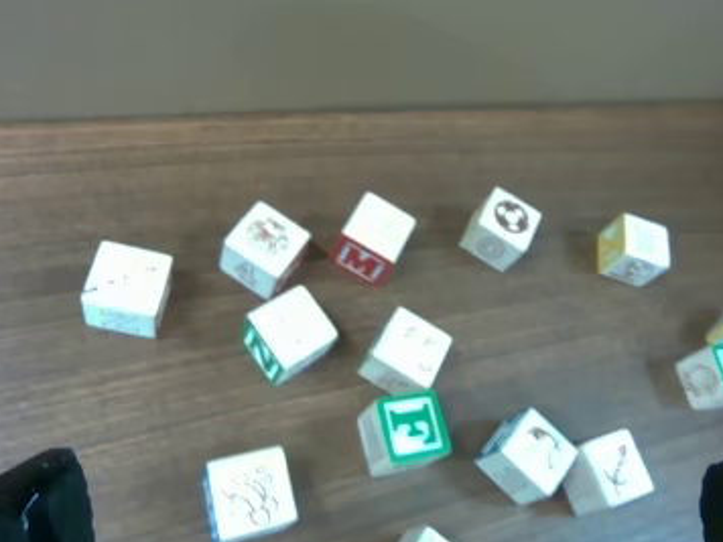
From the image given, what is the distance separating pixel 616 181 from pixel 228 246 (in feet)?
0.906

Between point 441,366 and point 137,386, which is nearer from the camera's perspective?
point 137,386

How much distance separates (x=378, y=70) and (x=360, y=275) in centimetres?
12.3

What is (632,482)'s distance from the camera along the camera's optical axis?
310 millimetres

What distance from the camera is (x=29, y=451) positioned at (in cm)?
28.0

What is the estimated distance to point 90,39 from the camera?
12.21 inches

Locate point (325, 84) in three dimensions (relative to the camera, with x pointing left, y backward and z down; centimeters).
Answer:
(2.0, -38.3, -10.9)

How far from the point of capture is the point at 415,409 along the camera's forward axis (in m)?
0.299

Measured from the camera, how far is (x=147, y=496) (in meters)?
0.284

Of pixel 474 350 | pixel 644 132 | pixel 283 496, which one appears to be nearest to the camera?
pixel 283 496

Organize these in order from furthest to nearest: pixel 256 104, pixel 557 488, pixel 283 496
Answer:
pixel 256 104
pixel 557 488
pixel 283 496

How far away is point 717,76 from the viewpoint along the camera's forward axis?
489mm

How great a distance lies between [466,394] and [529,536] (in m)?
0.074

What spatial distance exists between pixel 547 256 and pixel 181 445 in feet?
0.767

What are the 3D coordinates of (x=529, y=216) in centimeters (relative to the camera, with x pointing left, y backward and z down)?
(-9.6, -36.9, -3.1)

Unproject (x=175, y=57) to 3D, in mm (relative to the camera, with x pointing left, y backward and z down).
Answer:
(92, -334, -107)

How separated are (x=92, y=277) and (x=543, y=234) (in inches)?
10.14

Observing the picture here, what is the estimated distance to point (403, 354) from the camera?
309mm

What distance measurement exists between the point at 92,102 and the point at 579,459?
0.304 metres

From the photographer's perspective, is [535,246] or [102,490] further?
[535,246]

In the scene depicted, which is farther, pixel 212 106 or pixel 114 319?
pixel 212 106

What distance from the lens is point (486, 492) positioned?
321 millimetres

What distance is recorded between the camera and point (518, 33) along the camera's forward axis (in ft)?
1.257
